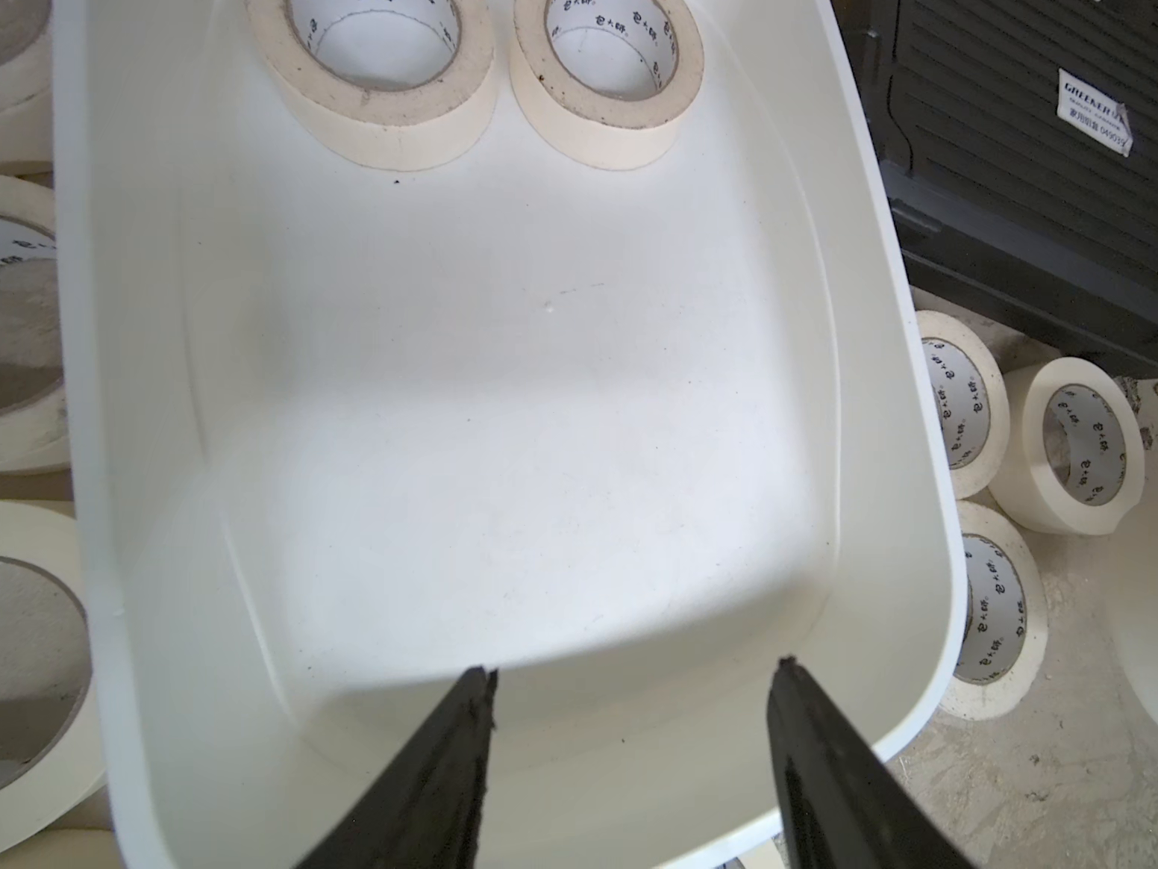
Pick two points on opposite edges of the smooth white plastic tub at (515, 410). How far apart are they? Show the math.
True span ≈ 32.8 cm
Edges: (71, 422), (934, 416)
Span in the image = √((934 - 71)² + (422 - 416)²) = 863 px
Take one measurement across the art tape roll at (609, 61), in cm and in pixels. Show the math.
True span ≈ 11.4 cm
Edges: (510, 71), (703, 71)
Span in the image = 703 - 510 = 193 px
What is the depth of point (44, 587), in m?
0.212
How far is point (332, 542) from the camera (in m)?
0.242
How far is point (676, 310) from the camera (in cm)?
31.4
